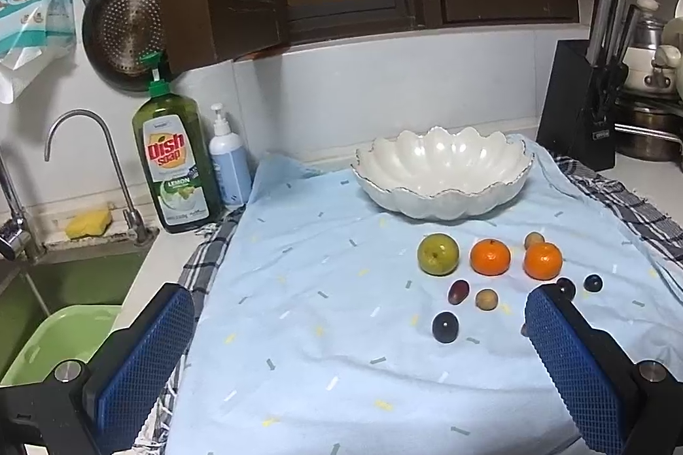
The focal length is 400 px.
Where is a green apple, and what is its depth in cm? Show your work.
Pixel: (438, 251)
Opposite edges: (437, 233), (437, 275)
Apparent size = 275 - 233 = 42 px
True size ≈ 4.7 cm
Distance from the camera = focal length × true size / apparent size = 400 × 4.7 / 42 = 44.8 cm
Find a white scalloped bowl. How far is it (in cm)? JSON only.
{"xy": [438, 174], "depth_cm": 69.0}
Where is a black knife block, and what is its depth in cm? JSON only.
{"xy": [577, 127], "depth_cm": 62.6}
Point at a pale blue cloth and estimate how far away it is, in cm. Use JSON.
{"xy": [326, 428], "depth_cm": 26.6}
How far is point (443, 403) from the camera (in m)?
0.275
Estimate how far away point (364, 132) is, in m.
0.739
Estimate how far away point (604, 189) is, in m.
0.565
